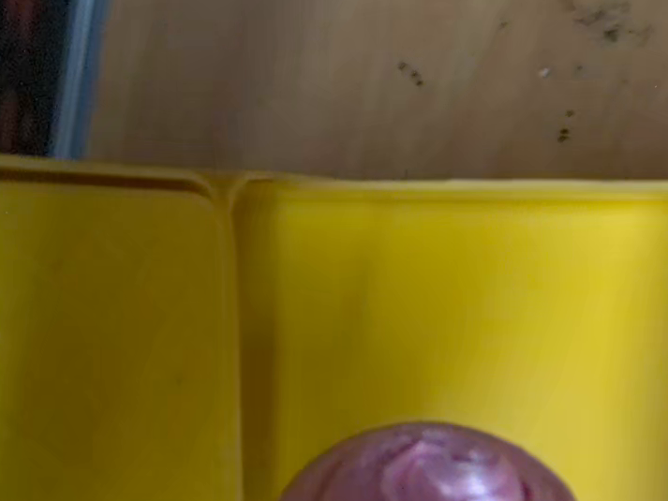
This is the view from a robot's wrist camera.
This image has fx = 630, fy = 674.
How far would I have to move to get from the surface at x=106, y=192 to the surface at x=474, y=10 in a straight line? Tell me briefly.
=> About 18.9 cm.
What is the distance between the camera and the surface at x=364, y=59? Tell me briefly.
=> About 28.2 cm from the camera.
What's the camera's distance to the surface at x=196, y=35? Tell me briefly.
=> Roughly 33.3 cm.
Is the surface at x=106, y=192 nearer to the point the photo was taken from than the surface at x=474, y=10?
=> Yes
Tell me the distance from the viewpoint to the surface at x=64, y=61. Tell me briefly.
=> About 39.3 cm.
Please report the distance between the lens and the surface at x=652, y=495. Tell me briefly.
=> I'd say 15.5 cm.
